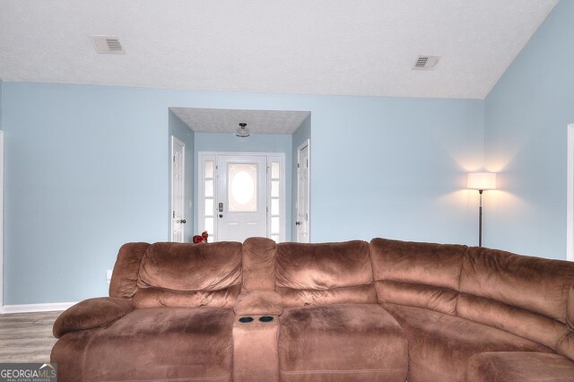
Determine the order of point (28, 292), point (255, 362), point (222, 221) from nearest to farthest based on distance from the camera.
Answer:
point (255, 362), point (28, 292), point (222, 221)

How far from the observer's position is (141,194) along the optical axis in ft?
12.4

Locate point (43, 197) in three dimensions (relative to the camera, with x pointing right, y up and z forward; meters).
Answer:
(-3.00, -0.08, 3.63)

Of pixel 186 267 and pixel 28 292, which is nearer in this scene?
pixel 186 267

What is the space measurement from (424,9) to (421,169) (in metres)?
1.99

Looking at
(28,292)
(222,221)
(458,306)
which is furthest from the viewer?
(222,221)

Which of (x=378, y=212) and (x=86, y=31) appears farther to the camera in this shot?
(x=378, y=212)

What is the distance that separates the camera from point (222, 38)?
3.15 meters

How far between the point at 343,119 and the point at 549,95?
2240 mm

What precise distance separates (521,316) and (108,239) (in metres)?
4.22

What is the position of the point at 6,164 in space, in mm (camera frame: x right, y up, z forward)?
(-3409, 322, 3584)

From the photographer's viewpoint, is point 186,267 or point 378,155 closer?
point 186,267

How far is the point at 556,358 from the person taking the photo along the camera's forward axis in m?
1.68

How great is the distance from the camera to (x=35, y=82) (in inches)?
142

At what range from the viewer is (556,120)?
3.10m

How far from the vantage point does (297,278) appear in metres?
2.46

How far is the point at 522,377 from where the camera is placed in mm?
1496

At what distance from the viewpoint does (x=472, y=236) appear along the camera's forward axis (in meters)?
4.20

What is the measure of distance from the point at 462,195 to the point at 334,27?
2.89 m

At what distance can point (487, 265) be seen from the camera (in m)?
2.25

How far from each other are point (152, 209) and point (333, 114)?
8.85 feet

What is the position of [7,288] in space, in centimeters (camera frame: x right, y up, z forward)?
(-338, -118, 357)

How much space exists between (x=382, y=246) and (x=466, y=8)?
255 centimetres
